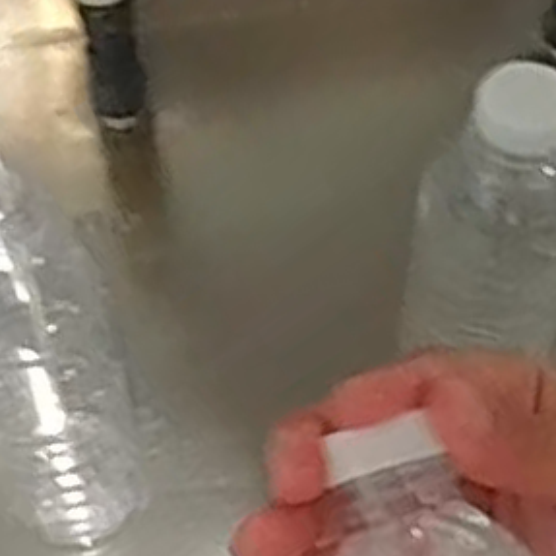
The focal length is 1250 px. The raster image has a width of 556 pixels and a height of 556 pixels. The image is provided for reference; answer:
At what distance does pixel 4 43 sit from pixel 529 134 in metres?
0.379

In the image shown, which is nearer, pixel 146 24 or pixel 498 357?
pixel 498 357

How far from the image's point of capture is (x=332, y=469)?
288 millimetres

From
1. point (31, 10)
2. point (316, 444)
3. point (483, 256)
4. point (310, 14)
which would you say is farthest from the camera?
point (310, 14)

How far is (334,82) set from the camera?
812mm

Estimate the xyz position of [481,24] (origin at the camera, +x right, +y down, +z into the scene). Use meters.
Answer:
(0.126, -0.157, 0.780)

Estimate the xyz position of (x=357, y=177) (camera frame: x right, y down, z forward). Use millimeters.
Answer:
(52, -66, 828)

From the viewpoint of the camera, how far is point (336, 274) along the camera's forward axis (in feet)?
2.778

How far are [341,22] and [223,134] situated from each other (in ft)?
0.345

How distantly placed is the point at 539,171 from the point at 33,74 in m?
0.360

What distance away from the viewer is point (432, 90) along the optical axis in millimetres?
805

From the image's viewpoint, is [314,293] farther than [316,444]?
Yes

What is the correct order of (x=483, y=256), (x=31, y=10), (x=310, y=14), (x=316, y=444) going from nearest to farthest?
(x=316, y=444) < (x=483, y=256) < (x=31, y=10) < (x=310, y=14)

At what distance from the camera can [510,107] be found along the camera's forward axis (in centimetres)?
40.4

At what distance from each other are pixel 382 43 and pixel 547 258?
37.8 cm

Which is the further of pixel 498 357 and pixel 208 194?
pixel 208 194

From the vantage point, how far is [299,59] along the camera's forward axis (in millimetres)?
807

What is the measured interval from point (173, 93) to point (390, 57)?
0.141 m

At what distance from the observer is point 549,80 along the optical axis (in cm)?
40.7

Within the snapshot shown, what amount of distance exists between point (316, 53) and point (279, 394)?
0.739 feet

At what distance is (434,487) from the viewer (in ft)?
0.932

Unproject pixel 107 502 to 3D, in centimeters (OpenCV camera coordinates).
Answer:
(-7.3, 9.6, 53.6)

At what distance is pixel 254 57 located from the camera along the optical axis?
80.7 cm
